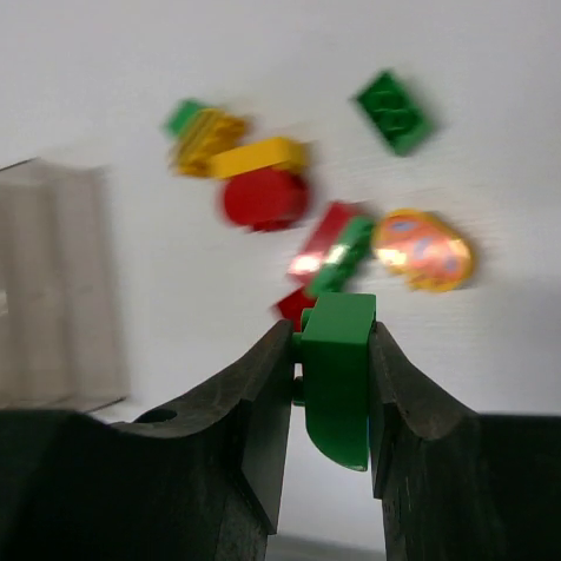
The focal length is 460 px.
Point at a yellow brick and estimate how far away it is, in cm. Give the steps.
Location: (282, 153)
Edges: (212, 161), (305, 153)
Span in pixels = sqrt((305 - 212)^2 + (161 - 153)^2) = 93 px
Actual span: about 7.1 cm
Depth = focal length * actual span / span in pixels = 460 * 7.1 / 93 = 35.1 cm
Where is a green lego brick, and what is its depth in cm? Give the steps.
Location: (397, 118)
Edges: (371, 83), (417, 144)
Span in pixels = sqrt((417 - 371)^2 + (144 - 83)^2) = 76 px
Actual span: about 5.1 cm
Depth = focal length * actual span / span in pixels = 460 * 5.1 / 76 = 30.9 cm
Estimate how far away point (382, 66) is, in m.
0.32
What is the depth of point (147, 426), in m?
0.07
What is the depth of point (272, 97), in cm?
36.1
